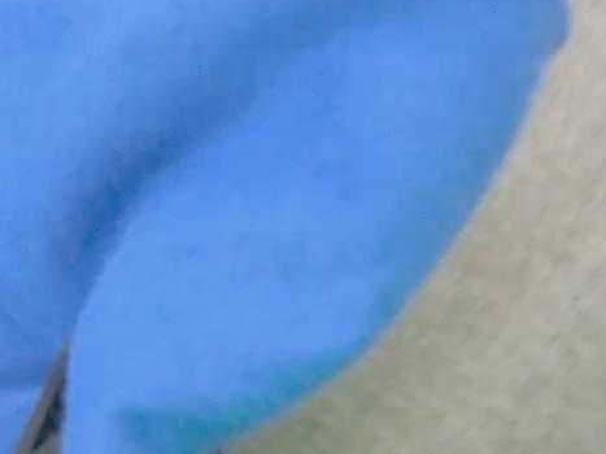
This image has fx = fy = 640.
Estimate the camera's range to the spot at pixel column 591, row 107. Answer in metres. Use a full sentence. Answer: The depth of the spot at pixel column 591, row 107 is 0.154 metres.
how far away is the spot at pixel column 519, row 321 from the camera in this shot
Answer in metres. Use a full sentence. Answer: The distance from the camera to the spot at pixel column 519, row 321 is 0.131 metres.
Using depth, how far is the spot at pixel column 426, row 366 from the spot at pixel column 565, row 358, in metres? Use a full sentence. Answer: Measured in 3D, the distance from the spot at pixel column 426, row 366 to the spot at pixel column 565, row 358 is 0.025 metres.
